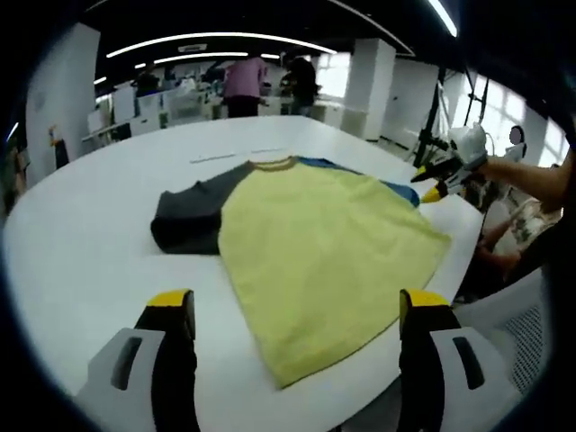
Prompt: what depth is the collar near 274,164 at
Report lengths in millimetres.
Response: 464

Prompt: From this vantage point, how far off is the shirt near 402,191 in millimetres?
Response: 402

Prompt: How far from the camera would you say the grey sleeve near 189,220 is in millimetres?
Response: 238

